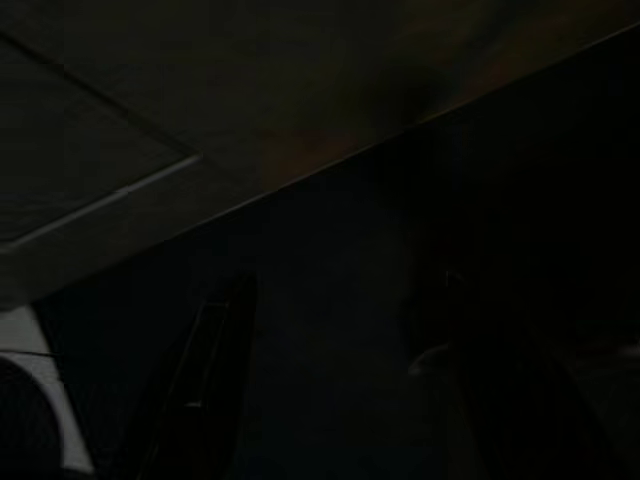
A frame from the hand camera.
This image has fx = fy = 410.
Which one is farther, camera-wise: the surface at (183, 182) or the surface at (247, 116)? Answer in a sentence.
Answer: It's the surface at (183, 182).
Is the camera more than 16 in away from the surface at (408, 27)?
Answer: nope
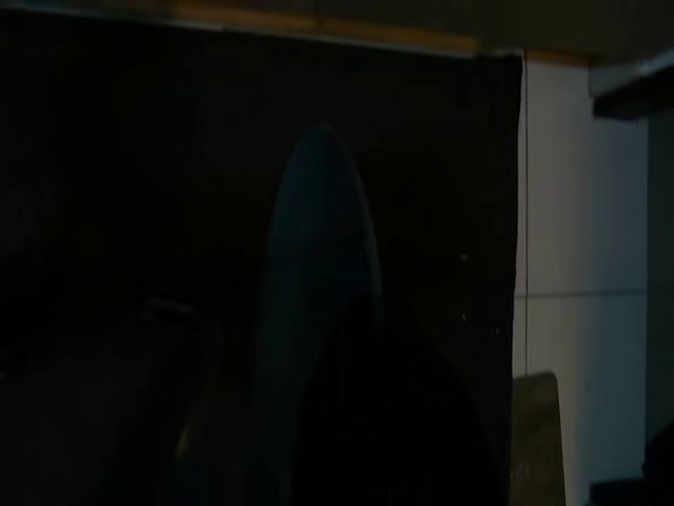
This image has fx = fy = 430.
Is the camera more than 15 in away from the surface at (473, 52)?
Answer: yep
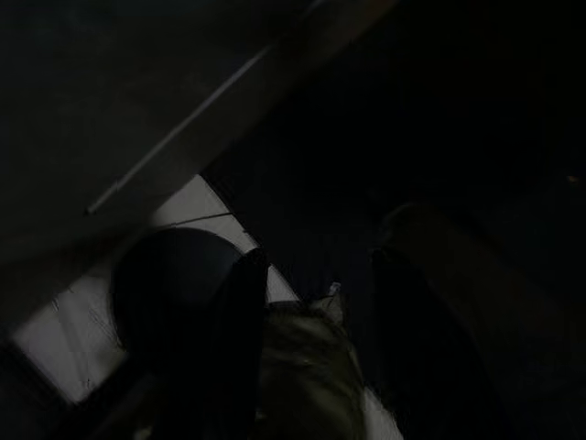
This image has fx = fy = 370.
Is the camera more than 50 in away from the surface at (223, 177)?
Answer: nope
